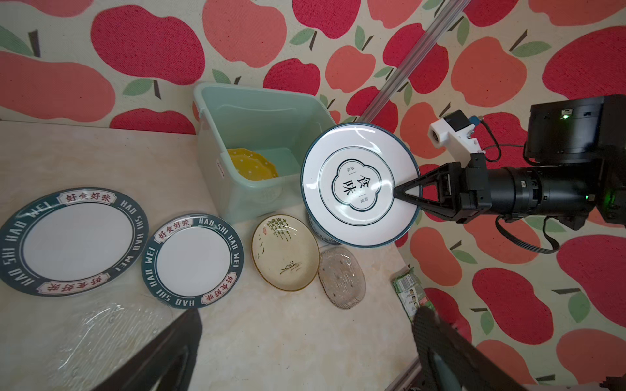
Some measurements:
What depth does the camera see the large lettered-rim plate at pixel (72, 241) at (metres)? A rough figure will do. Approx. 0.37m.
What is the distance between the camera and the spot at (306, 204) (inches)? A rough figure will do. Approx. 12in.
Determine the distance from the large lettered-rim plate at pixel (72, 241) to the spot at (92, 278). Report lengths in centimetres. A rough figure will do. Approx. 8cm.
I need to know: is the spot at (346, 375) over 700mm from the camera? Nope.
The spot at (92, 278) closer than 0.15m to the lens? Nope.
